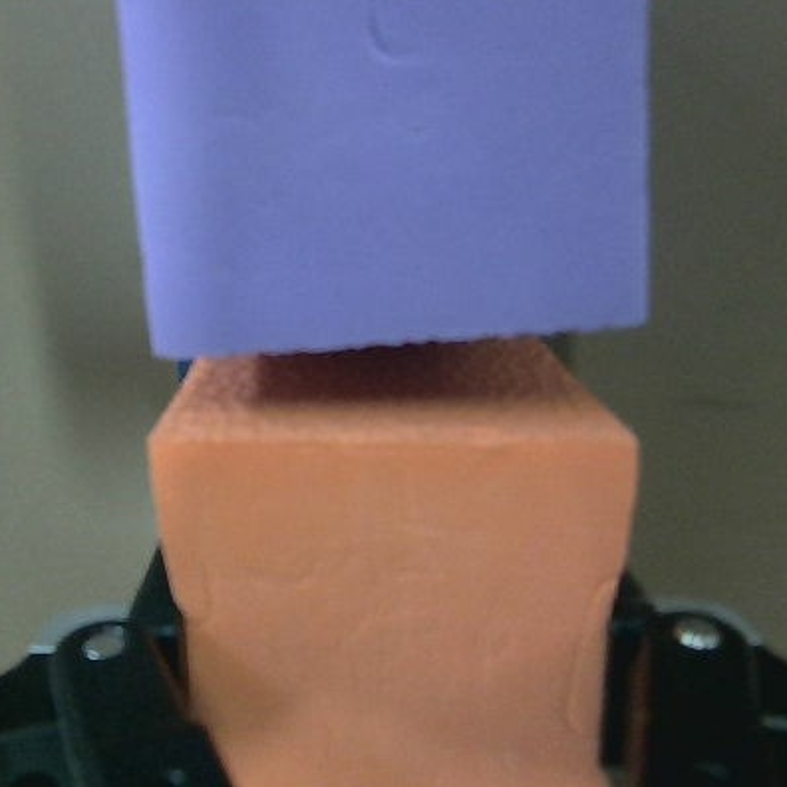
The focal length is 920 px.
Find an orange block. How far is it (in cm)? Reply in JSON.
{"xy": [396, 589], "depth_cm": 11.4}
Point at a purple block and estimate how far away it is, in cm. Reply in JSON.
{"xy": [386, 90], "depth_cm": 9.7}
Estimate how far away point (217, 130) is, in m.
0.10
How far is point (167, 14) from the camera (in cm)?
9.7
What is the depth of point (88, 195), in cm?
17.1
